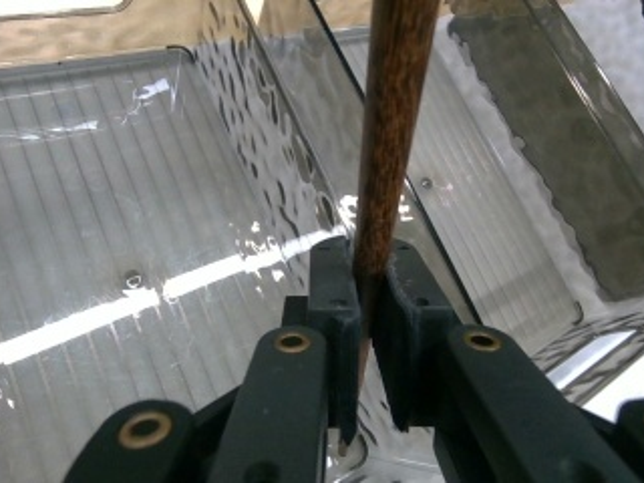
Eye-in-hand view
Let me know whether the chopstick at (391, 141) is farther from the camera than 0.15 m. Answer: No
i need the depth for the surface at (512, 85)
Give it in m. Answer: About 0.300 m
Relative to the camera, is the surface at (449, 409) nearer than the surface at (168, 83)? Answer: Yes
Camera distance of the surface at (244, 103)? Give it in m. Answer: About 0.220 m
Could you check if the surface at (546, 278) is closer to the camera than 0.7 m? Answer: Yes
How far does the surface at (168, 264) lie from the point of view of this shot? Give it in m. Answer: About 0.218 m
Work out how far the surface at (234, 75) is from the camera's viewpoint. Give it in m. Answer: About 0.220 m
